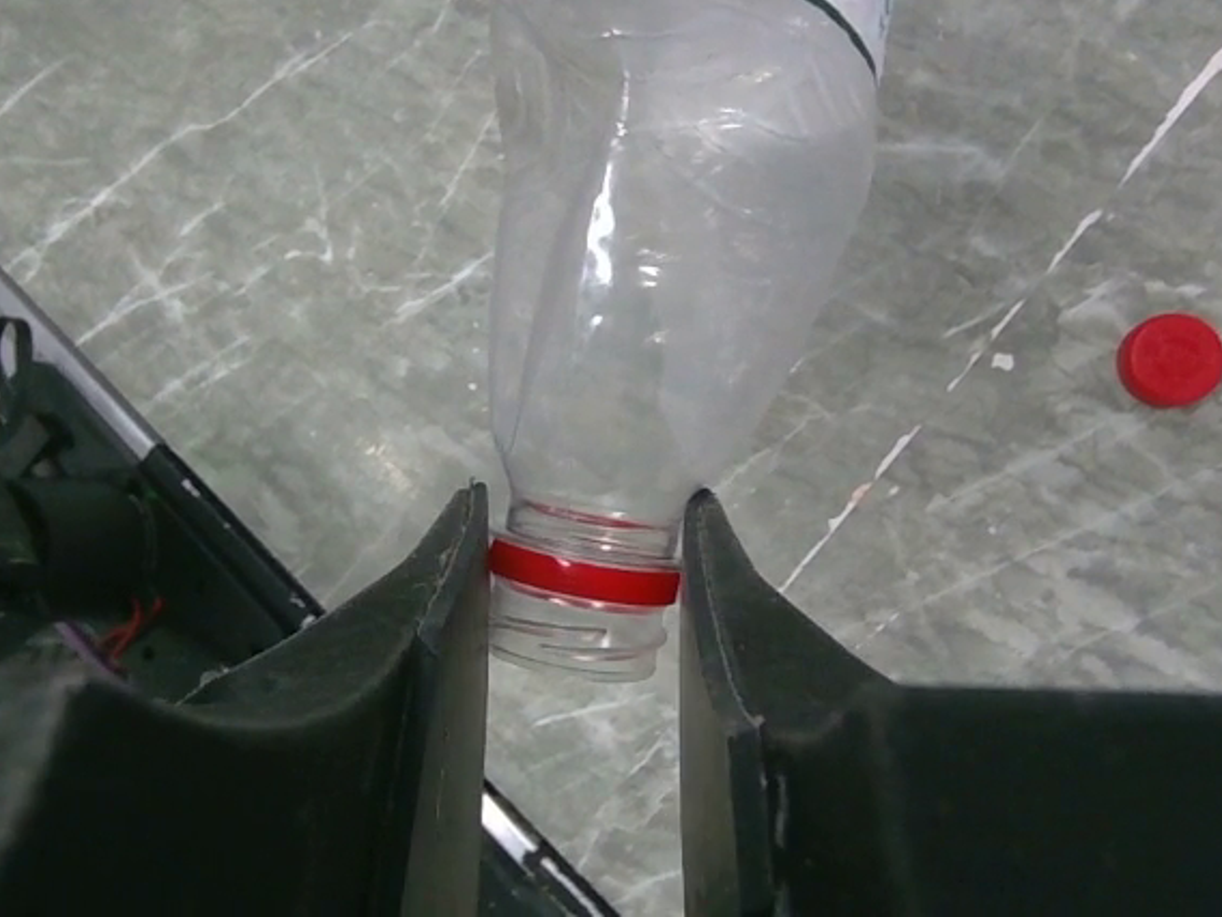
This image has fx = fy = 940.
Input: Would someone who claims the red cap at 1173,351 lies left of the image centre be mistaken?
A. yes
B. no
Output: A. yes
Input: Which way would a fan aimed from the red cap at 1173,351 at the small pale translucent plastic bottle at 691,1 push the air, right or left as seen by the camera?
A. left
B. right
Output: A. left
